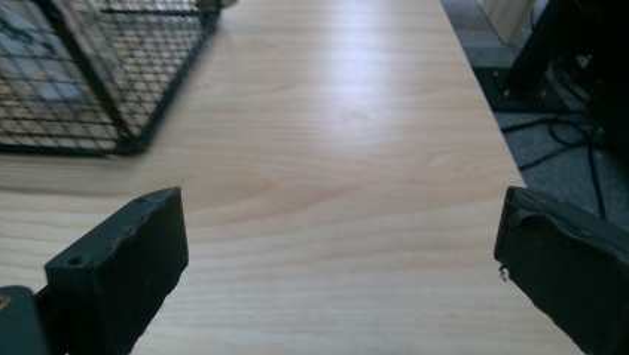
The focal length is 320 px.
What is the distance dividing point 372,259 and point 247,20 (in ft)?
0.932

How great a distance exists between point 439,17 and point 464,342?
30.8 centimetres

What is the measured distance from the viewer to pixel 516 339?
135 mm

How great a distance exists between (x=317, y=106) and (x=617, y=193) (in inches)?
47.31

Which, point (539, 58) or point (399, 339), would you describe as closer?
point (399, 339)

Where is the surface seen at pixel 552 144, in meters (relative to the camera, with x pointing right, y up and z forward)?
(0.838, 0.115, 1.133)

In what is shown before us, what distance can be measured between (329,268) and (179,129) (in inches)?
5.65

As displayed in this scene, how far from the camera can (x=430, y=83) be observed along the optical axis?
252 millimetres

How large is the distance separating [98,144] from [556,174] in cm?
125.1

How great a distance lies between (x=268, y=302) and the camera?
147 mm

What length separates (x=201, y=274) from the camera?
0.514 ft

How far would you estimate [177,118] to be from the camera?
0.233 metres

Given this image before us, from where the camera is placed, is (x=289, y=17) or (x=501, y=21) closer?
(x=289, y=17)

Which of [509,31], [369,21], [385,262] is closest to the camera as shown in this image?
[385,262]

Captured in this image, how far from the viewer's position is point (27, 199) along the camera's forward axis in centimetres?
18.9

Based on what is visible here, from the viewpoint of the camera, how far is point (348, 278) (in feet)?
0.504

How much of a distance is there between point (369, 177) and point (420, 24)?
20.8cm

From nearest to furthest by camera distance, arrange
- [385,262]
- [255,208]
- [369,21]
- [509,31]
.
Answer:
1. [385,262]
2. [255,208]
3. [369,21]
4. [509,31]

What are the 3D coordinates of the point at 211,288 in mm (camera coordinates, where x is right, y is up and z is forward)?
(-48, -53, 152)

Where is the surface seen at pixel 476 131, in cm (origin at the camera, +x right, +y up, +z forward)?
(10.8, 3.1, 21.6)

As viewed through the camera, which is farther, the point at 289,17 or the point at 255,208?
the point at 289,17

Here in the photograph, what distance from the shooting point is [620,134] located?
3.568ft

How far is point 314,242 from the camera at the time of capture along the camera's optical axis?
0.166 meters
